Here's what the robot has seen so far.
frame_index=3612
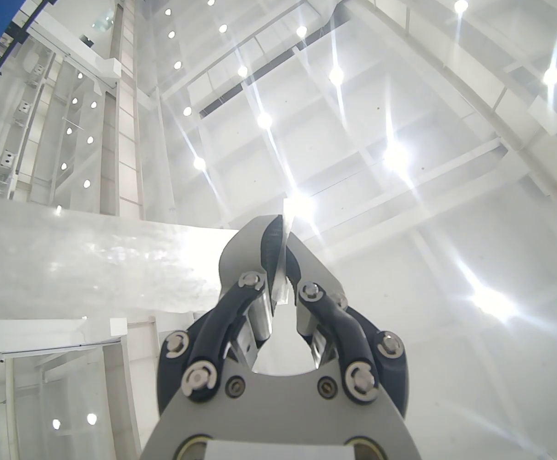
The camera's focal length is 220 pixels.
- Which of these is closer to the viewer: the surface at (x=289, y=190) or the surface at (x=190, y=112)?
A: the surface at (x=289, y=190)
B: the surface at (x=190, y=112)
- A: the surface at (x=289, y=190)
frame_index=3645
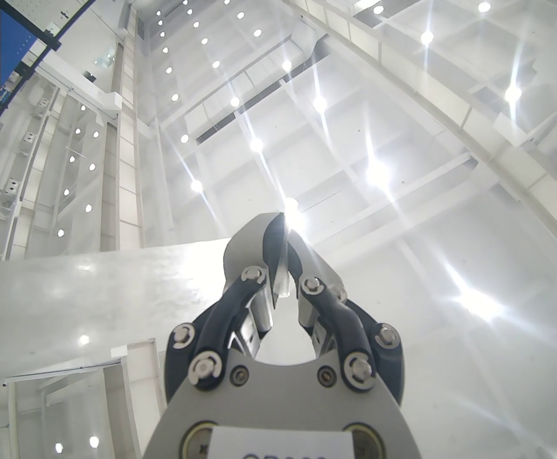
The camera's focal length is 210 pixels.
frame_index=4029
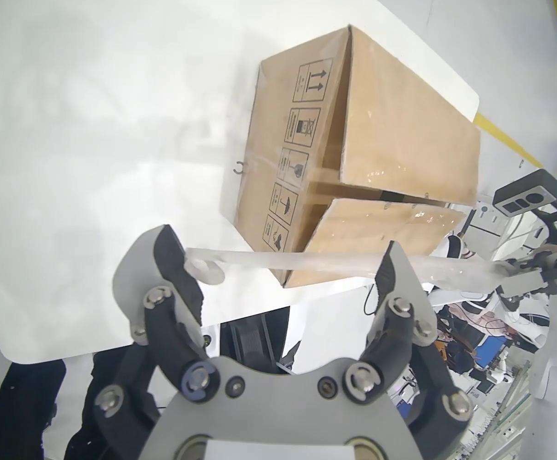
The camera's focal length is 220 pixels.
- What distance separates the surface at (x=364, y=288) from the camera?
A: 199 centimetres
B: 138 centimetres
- A: 199 centimetres
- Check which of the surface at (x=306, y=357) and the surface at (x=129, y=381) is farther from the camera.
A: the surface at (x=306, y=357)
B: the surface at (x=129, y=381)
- A: the surface at (x=306, y=357)
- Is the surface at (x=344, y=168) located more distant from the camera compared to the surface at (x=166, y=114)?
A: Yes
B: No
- B: No
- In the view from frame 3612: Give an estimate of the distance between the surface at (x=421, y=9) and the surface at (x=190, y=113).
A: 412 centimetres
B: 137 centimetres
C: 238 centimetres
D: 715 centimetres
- D: 715 centimetres
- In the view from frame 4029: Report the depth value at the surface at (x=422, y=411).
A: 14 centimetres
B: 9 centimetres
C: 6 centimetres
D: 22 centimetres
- C: 6 centimetres
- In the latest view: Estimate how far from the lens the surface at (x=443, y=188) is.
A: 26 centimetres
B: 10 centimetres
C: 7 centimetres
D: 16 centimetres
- A: 26 centimetres
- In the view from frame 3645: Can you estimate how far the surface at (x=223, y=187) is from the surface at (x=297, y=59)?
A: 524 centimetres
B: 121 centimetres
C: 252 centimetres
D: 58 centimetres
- A: 524 centimetres
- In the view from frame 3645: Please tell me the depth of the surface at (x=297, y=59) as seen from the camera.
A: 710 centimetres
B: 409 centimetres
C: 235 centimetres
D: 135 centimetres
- A: 710 centimetres
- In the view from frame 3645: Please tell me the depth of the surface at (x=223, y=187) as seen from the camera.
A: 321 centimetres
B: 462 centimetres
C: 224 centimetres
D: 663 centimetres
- D: 663 centimetres
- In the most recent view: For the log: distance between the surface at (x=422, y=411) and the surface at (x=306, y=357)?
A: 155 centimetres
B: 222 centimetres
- B: 222 centimetres
